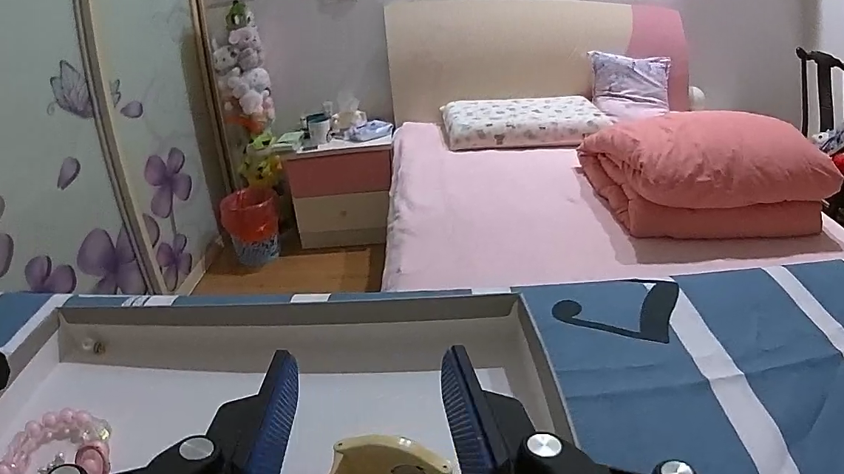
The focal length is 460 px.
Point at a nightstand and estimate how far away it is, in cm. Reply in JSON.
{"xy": [340, 184], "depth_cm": 189.1}
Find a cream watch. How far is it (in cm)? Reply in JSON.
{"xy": [397, 468], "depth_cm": 15.8}
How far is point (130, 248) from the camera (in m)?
1.473
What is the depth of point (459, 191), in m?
1.294
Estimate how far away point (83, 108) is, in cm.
121.5
